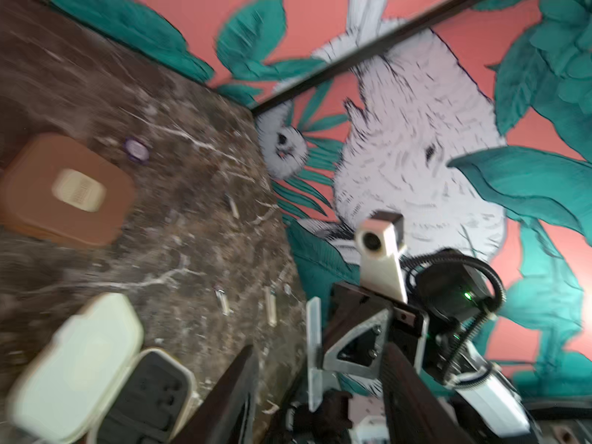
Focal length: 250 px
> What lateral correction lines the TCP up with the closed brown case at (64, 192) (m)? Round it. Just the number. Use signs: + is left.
0.28
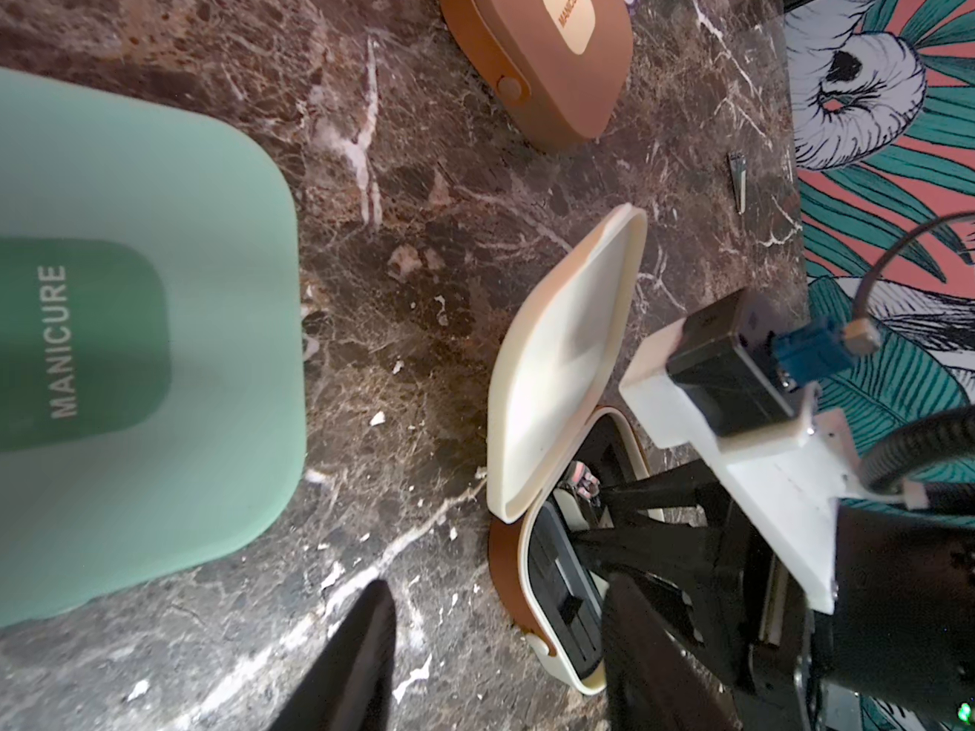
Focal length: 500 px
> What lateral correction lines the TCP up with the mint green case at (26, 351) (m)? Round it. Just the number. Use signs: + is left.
0.10
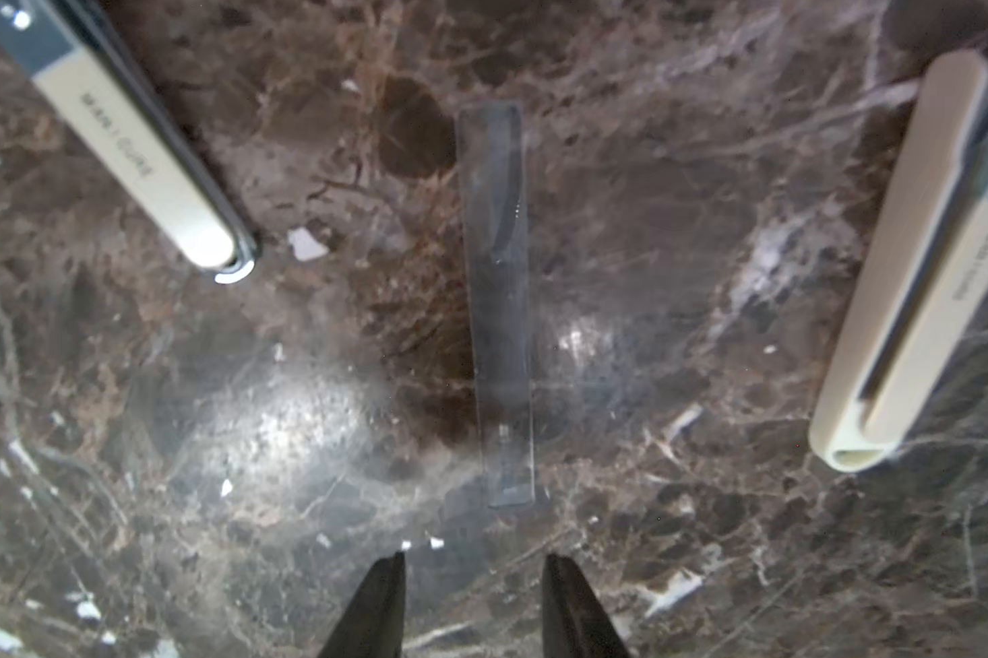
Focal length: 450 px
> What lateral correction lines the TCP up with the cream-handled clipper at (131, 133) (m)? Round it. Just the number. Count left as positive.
0.06
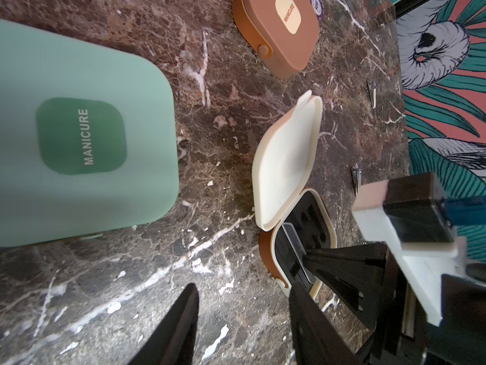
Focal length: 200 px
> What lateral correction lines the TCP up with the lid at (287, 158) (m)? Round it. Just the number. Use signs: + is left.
-0.04
